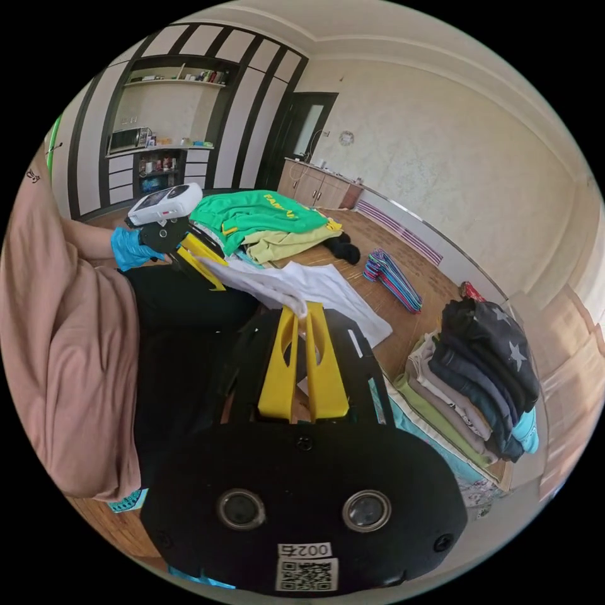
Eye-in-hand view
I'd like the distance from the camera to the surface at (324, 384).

0.07 metres

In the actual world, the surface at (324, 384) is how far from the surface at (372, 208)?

2.72 metres

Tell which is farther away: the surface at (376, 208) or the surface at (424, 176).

the surface at (376, 208)

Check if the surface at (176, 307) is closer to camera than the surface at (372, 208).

yes

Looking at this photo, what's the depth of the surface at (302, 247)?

0.82 metres

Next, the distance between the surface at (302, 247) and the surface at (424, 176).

2.16 metres

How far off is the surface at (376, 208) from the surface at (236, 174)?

2.70 metres

